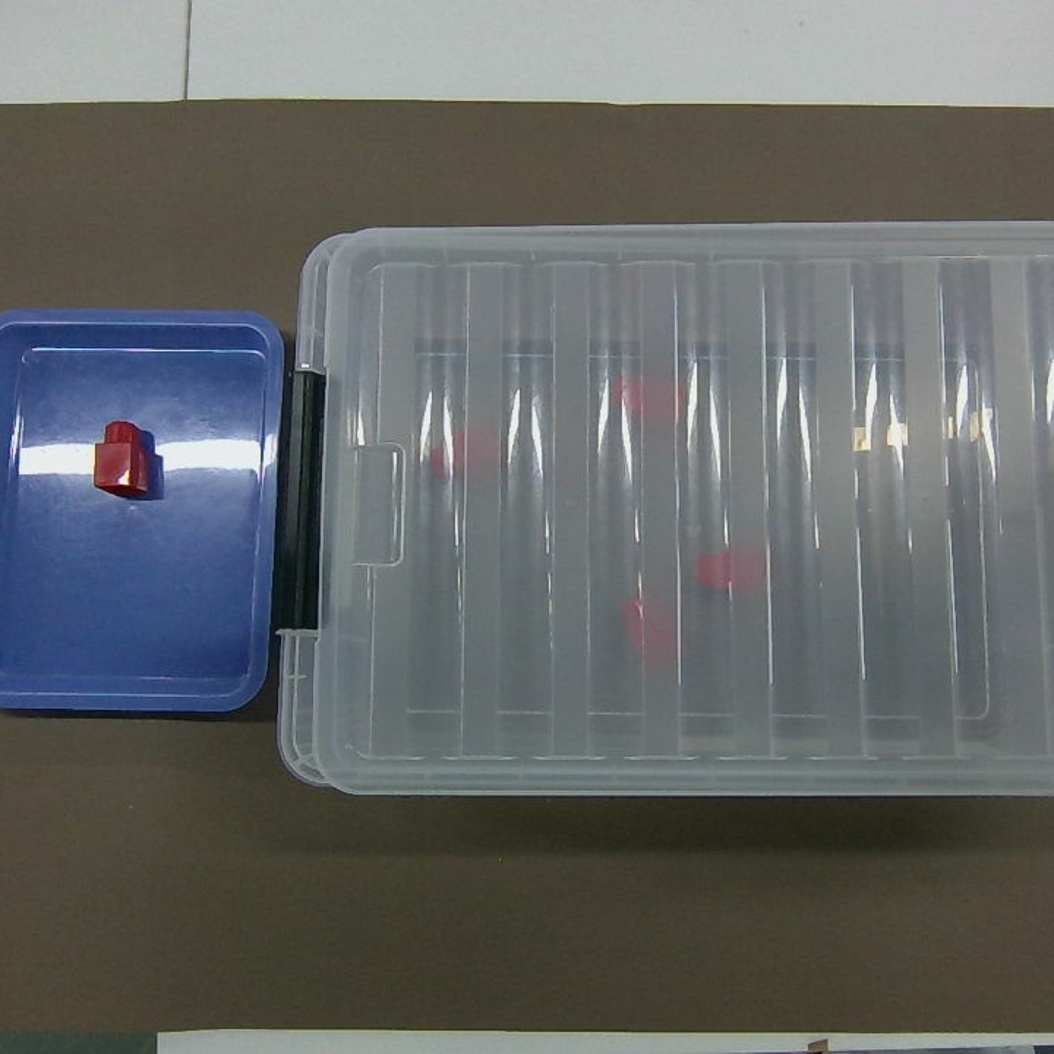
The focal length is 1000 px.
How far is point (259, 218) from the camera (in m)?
0.888
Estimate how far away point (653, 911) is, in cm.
81.7
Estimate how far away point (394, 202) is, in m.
0.890
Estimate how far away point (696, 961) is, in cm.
81.5
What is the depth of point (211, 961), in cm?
81.4
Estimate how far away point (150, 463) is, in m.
0.852
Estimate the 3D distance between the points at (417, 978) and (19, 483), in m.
0.534
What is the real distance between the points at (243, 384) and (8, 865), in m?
0.439
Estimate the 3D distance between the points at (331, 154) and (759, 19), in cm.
40.6
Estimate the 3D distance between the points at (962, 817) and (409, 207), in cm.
70.7
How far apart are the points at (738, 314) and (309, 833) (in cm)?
54.2
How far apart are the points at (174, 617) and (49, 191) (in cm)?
39.8
